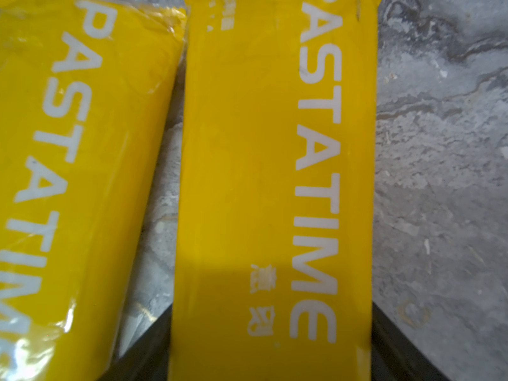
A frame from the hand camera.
**How much reach is still needed along the approach axis to get level with the yellow PASTATIME bag at x=292, y=135? A rough figure will do. Tell me briefly.**
Around 0.01 m to go.

**How much should the claw move across and up or down to aim at the yellow PASTATIME bag at x=292, y=135? A rough figure will do. Tell me briefly.**
0.01 m to the right and 0.07 m up, roughly.

